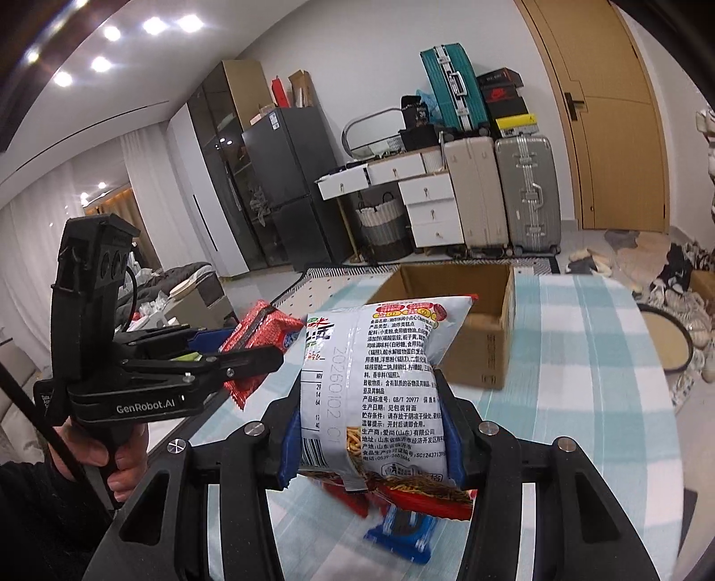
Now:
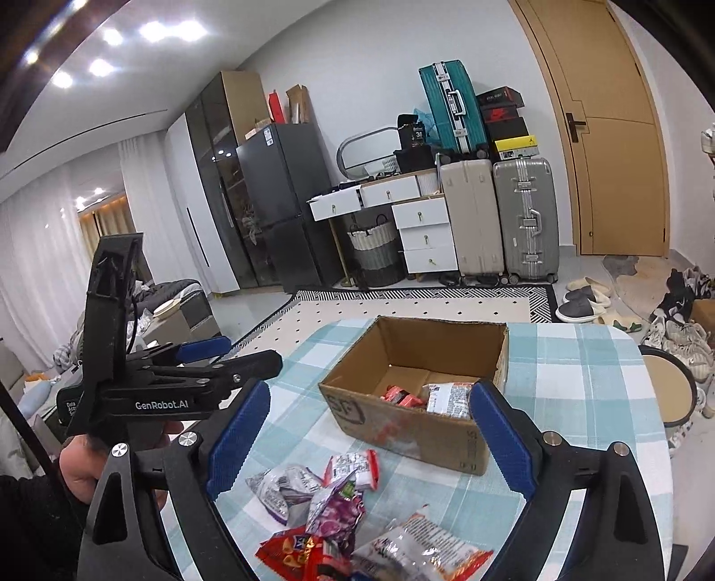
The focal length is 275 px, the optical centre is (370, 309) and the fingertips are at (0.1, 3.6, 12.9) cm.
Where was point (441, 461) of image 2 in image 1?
[463, 379]
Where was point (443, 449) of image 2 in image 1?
[464, 366]
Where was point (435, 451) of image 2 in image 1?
[457, 369]
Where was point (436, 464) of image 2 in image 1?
[459, 382]
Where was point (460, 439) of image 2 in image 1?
[480, 352]
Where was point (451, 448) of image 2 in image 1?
[472, 364]
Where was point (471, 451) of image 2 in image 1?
[491, 360]
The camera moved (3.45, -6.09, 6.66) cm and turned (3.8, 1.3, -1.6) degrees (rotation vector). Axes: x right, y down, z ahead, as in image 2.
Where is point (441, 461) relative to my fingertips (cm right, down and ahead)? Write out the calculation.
Match in image 1: (463, 379)
Lens distortion: too large to triangulate
Depth: about 28.6 cm
Right of the camera: about 8.5 cm
Down from the camera: about 18.3 cm
From the fingertips = (right, down, depth) - fingertips = (8.5, 18.3, 28.6) - (0.1, 3.6, 12.9) = (8.4, 14.7, 15.7) cm
Between the fingers? no
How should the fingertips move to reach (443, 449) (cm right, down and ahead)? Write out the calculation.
Match in image 1: (464, 366)
Lens distortion: too large to triangulate
Depth: about 26.8 cm
Right of the camera: about 8.0 cm
Down from the camera: about 15.5 cm
From the fingertips = (right, down, depth) - fingertips = (8.0, 15.5, 26.8) - (0.1, 3.6, 12.9) = (7.9, 11.9, 13.9) cm
Between the fingers? no
